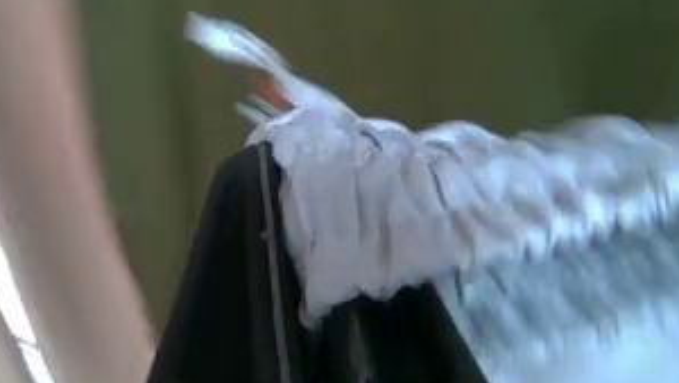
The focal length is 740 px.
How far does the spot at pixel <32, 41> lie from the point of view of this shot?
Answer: 60 centimeters
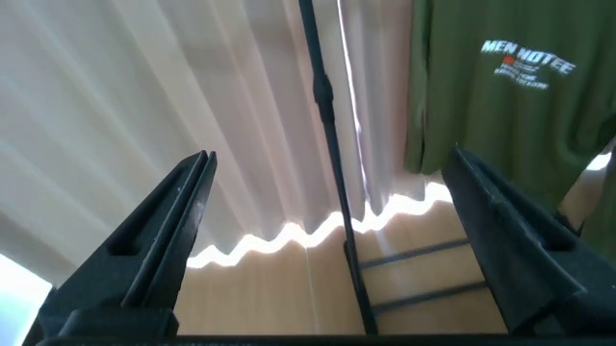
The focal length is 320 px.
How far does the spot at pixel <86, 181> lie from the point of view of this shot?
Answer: 94 centimeters
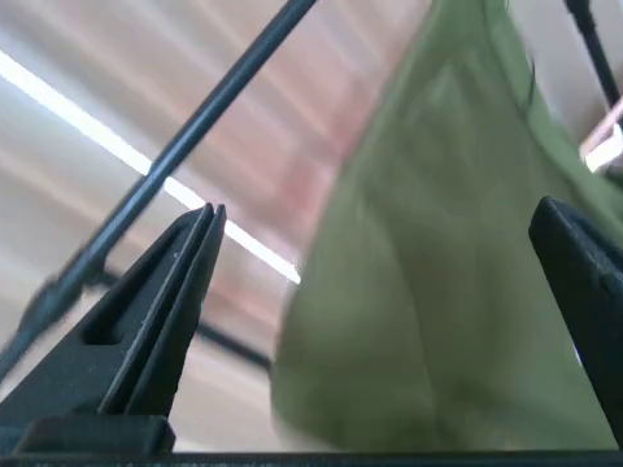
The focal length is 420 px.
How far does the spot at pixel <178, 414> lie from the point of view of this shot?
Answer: 81 centimeters
